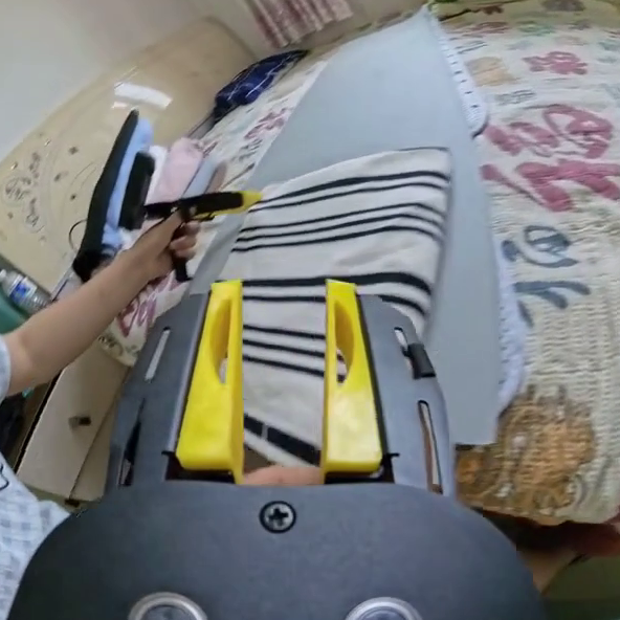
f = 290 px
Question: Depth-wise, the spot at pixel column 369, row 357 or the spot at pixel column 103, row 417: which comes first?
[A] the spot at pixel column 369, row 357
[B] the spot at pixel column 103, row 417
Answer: [A]

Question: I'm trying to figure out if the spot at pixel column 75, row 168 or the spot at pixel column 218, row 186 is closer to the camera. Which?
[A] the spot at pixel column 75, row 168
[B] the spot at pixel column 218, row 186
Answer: [B]

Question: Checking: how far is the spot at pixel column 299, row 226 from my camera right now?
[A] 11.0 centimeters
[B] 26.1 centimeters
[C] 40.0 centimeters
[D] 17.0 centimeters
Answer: [C]

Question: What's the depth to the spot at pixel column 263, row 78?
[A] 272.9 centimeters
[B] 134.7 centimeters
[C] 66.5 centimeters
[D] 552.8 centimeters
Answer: [B]

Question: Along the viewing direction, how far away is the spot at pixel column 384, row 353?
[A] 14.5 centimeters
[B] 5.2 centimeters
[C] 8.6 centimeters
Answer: [C]

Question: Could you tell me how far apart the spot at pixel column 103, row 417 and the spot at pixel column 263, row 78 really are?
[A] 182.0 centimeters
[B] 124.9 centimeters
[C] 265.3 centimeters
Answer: [A]

